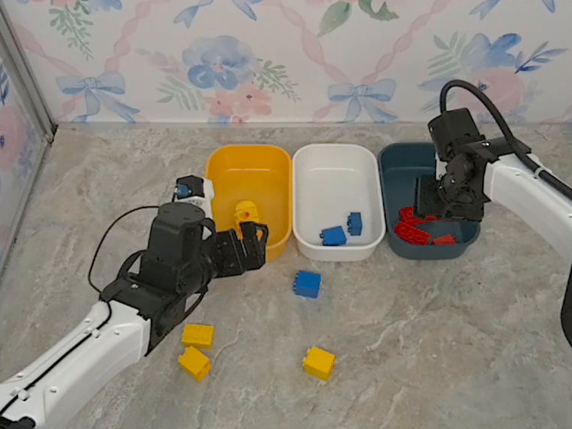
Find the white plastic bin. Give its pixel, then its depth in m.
(338, 191), 1.124 m
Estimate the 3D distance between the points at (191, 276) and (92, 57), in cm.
62.8
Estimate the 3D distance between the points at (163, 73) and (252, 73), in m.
0.184
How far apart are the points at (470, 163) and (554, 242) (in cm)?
15.4
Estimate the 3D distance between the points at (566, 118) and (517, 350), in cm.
59.7
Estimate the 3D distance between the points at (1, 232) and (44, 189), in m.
0.114
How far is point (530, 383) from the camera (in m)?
0.885
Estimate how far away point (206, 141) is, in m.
1.208
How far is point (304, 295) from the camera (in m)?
0.975
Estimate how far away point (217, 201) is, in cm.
107.7
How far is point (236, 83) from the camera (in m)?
1.181
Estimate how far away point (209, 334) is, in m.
0.917
